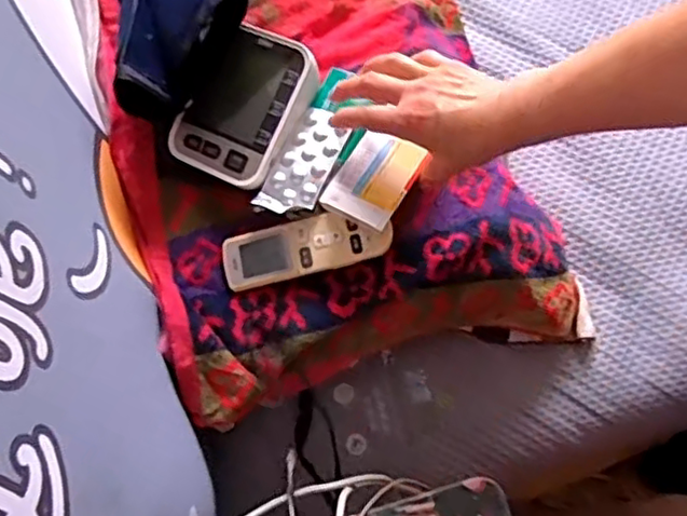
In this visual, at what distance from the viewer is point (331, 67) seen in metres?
0.69

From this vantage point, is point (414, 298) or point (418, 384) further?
point (418, 384)

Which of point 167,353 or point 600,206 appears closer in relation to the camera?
point 167,353

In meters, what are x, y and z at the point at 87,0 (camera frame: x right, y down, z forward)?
(-0.273, -0.275, 0.731)

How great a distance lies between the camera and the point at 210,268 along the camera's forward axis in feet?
2.12

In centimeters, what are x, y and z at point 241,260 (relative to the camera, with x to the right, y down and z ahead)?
(-9.6, 0.3, 64.2)

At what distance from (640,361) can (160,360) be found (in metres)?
0.50

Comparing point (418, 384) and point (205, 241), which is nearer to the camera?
point (205, 241)

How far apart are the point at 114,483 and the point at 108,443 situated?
29 mm

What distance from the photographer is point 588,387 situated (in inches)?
28.49

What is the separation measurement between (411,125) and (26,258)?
0.30m

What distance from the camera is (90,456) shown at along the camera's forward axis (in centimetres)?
43.7

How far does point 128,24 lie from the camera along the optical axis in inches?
25.37

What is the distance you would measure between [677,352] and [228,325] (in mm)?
483

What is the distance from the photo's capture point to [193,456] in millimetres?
592

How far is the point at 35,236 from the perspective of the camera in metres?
0.44

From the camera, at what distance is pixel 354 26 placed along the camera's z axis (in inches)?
28.27

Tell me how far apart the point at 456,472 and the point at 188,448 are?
29.0 centimetres

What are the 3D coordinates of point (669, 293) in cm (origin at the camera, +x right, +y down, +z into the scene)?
(35.8, 3.9, 75.2)

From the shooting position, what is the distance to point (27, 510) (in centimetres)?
33.0

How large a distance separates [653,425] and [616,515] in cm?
40.8
